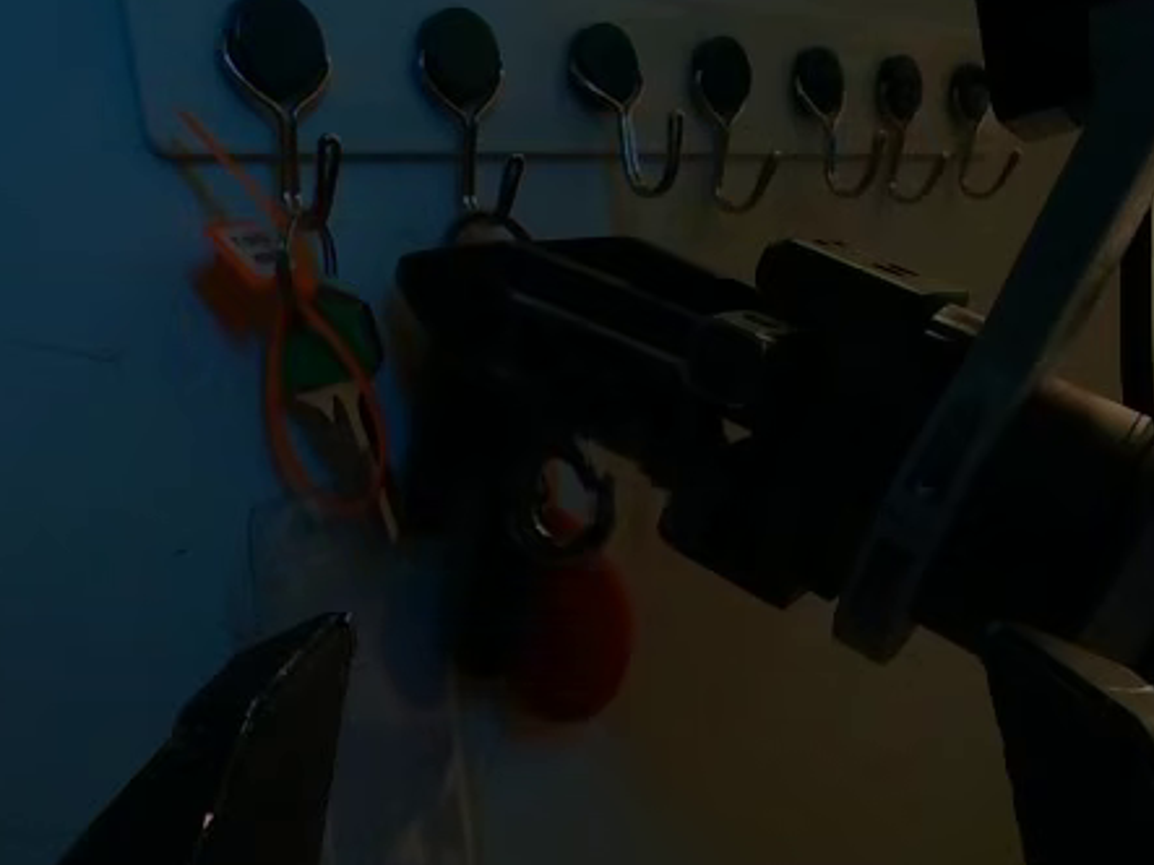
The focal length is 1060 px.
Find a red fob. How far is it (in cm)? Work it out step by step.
Position in the image: (577, 639)
Endpoints: (551, 719), (604, 558)
Apparent size = √((604 - 551)² + (719 - 558)²) = 169 px
Physical size ≈ 3.5 cm
Distance from the camera = focal length × physical size / apparent size = 1060 × 3.5 / 169 = 22.0 cm
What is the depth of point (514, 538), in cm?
19.8
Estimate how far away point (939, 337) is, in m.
0.141
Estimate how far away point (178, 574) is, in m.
0.168
